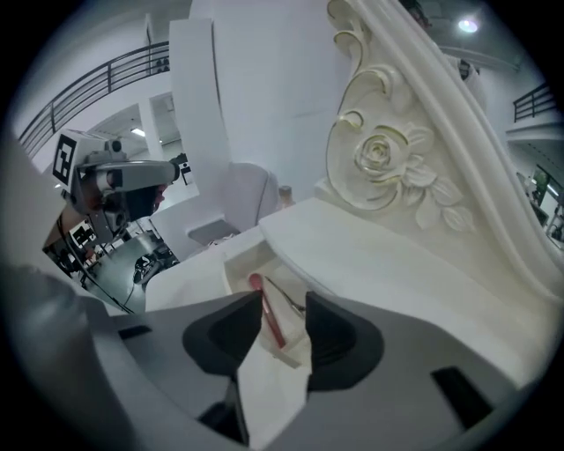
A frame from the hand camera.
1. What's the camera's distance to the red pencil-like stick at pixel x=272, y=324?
The red pencil-like stick at pixel x=272, y=324 sits about 14.9 centimetres away.
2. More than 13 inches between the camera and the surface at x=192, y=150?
Yes
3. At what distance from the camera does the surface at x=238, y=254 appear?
18.9 centimetres, roughly.
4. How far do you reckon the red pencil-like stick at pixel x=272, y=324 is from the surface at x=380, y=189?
Close to 22.0 centimetres.
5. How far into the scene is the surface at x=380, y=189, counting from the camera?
Depth: 14.3 centimetres.
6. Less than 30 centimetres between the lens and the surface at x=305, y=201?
Yes
